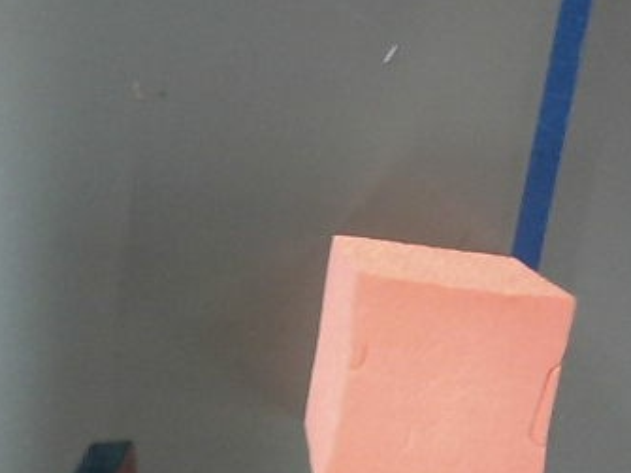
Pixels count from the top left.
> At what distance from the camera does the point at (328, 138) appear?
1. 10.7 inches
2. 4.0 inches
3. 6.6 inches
1. 10.7 inches
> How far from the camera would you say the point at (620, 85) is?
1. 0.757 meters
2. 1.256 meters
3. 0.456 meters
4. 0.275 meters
4. 0.275 meters
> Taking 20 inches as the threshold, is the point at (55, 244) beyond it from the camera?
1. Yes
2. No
2. No
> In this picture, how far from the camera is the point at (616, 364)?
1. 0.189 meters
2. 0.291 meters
2. 0.291 meters
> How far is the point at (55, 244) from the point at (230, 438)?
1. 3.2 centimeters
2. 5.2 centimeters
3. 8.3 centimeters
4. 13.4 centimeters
3. 8.3 centimeters
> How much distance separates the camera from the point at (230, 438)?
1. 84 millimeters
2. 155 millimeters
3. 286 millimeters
3. 286 millimeters
